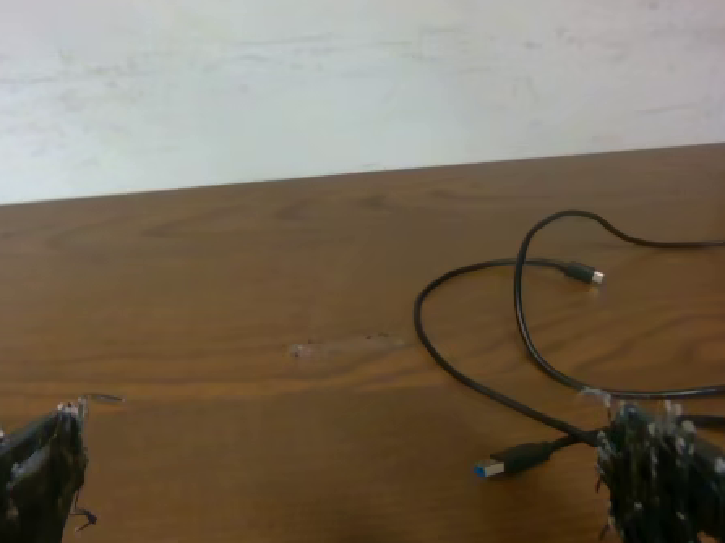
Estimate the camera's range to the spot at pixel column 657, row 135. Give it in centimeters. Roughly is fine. approx. 64 cm
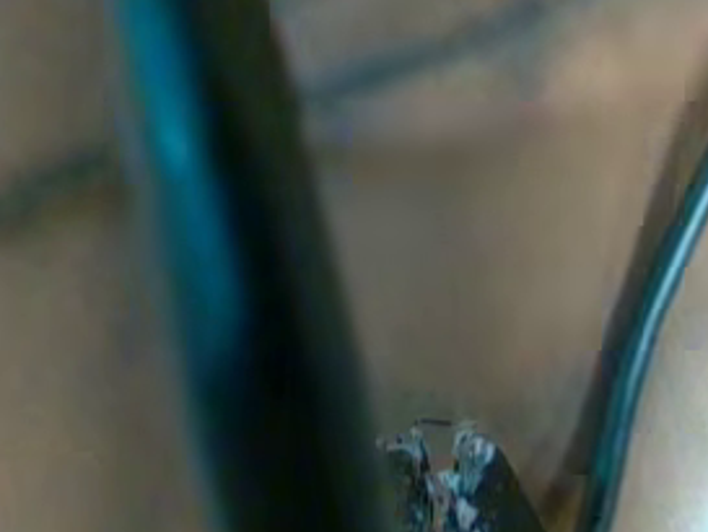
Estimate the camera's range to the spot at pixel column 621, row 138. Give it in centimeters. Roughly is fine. approx. 12 cm
